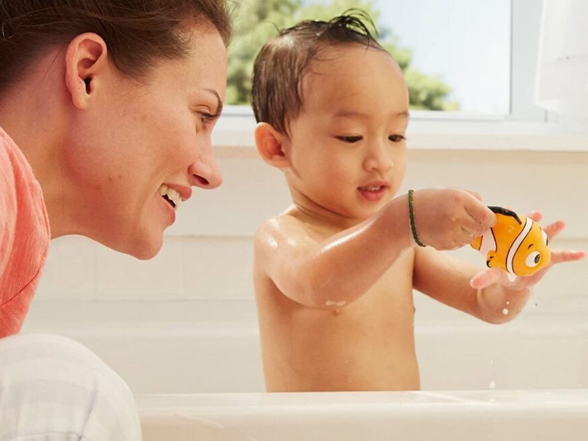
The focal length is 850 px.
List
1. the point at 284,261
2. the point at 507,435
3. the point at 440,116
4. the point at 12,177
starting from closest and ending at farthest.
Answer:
the point at 12,177 < the point at 507,435 < the point at 284,261 < the point at 440,116

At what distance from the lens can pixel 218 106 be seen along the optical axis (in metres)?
0.90

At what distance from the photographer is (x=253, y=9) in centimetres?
217

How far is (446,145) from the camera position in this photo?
64.8 inches

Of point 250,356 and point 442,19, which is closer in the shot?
point 250,356

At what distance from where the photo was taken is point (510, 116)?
6.48 feet

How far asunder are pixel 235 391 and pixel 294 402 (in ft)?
2.80

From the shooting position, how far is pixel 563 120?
181cm

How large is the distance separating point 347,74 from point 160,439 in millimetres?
664

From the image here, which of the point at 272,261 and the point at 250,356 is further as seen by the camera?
the point at 250,356

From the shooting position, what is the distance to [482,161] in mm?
1685

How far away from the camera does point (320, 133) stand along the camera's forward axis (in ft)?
4.02

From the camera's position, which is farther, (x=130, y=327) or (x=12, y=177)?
(x=130, y=327)

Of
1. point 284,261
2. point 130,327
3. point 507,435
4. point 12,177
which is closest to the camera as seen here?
point 12,177

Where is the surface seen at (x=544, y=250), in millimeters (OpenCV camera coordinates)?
(277, 34, 938)

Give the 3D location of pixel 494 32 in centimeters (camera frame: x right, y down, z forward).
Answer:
(48, -45, 201)

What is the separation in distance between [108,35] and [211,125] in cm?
17

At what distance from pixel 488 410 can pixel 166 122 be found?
1.34 ft

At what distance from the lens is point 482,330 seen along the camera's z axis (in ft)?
5.13

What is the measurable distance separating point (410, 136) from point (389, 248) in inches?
28.0

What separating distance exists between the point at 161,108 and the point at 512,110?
1.33 m

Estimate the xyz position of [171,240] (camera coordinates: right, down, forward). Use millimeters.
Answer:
(-237, 38, 1629)

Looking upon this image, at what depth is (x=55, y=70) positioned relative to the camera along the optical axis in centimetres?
77
